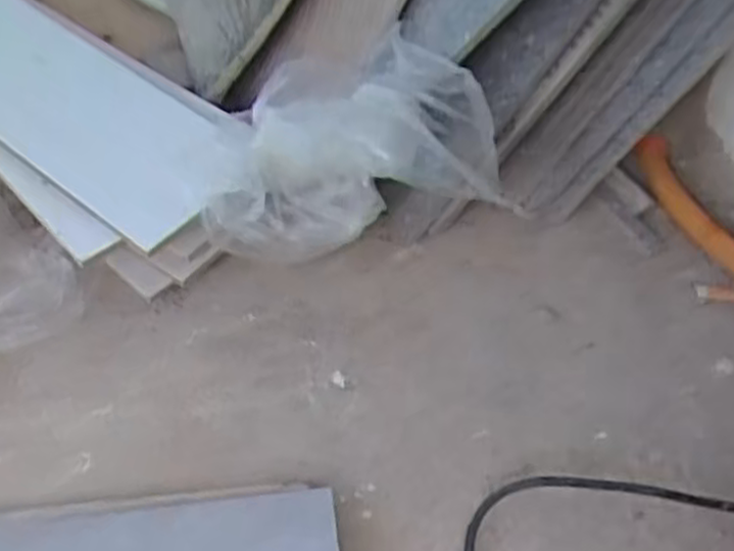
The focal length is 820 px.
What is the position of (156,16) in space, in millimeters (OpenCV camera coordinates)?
(-202, -249, 793)

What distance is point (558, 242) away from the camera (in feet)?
2.140

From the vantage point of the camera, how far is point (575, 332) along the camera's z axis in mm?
602

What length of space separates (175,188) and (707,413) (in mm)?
393

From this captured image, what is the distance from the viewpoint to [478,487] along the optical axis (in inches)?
20.24

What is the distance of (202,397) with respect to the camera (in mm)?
544

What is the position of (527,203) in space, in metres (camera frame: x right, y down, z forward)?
(0.128, -0.057, 0.651)

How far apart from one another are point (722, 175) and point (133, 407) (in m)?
0.496

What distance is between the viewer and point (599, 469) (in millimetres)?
539

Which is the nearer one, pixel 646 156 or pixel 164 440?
pixel 164 440

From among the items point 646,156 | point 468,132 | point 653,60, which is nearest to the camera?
point 468,132

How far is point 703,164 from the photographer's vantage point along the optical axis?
0.685 meters

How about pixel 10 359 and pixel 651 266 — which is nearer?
pixel 10 359

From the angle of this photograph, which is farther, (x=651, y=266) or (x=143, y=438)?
(x=651, y=266)

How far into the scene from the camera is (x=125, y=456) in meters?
0.518

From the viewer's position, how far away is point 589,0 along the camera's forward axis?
21.92 inches

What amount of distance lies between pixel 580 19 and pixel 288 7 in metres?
0.214

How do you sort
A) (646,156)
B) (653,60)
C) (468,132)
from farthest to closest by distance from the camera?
(646,156) > (653,60) > (468,132)

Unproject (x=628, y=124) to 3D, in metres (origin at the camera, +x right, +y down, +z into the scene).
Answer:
(0.197, -0.114, 0.614)

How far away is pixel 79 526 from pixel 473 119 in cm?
33.7

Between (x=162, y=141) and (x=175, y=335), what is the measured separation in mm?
135

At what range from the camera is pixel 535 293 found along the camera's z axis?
61.5 cm

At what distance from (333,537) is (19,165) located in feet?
1.086
